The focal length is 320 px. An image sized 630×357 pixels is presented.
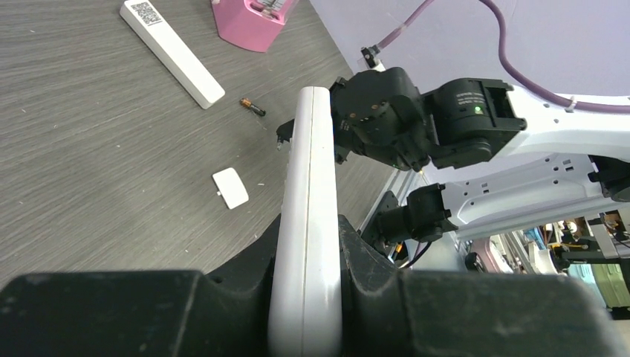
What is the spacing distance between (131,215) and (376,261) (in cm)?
30.9

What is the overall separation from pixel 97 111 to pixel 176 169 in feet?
0.317

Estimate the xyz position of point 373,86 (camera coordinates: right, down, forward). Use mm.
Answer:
(54, -86, 299)

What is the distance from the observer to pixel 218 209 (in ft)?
1.294

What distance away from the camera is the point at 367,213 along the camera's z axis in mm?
626

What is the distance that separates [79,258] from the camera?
0.279 m

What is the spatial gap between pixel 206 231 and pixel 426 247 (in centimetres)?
39.9

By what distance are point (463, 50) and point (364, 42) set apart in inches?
8.67

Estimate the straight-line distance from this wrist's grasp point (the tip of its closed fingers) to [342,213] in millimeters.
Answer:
426

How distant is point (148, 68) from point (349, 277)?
40.9 cm

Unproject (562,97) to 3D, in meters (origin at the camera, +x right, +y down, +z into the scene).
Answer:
(0.257, -0.086, 0.330)

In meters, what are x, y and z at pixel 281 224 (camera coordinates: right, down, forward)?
(-0.010, 0.013, 0.091)

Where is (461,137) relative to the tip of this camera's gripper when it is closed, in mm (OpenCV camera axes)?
(145, -58, 160)

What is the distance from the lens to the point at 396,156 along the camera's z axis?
348 mm

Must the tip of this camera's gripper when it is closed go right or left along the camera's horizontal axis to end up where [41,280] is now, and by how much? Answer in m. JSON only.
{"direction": "left", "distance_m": 0.026}

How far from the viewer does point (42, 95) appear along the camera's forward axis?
30.0cm

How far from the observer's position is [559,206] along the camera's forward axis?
2.395ft

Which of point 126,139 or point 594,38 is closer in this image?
point 126,139

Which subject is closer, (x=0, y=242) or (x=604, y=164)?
(x=0, y=242)

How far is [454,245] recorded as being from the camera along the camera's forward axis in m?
0.865

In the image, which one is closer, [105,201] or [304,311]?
[304,311]

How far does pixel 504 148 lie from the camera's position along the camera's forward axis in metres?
0.325

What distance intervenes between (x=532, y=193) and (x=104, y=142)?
540 mm

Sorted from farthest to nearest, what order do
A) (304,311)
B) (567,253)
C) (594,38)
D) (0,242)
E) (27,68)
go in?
(567,253)
(594,38)
(27,68)
(0,242)
(304,311)

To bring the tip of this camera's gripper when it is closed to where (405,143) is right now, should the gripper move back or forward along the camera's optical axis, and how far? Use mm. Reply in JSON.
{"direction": "forward", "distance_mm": 183}

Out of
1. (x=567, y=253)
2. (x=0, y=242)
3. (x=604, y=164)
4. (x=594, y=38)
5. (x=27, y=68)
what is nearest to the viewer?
(x=0, y=242)

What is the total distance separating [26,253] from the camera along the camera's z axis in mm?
256
